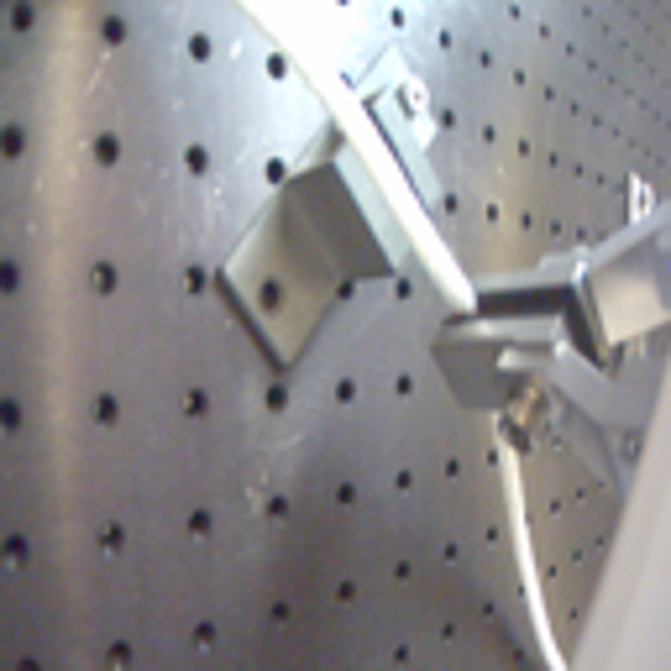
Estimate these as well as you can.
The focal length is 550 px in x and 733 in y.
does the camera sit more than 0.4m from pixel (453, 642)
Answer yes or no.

no

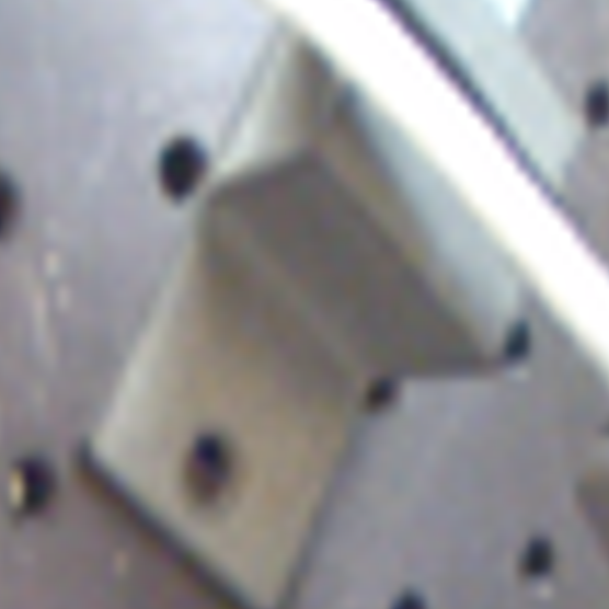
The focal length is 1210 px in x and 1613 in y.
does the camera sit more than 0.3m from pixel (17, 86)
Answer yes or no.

no

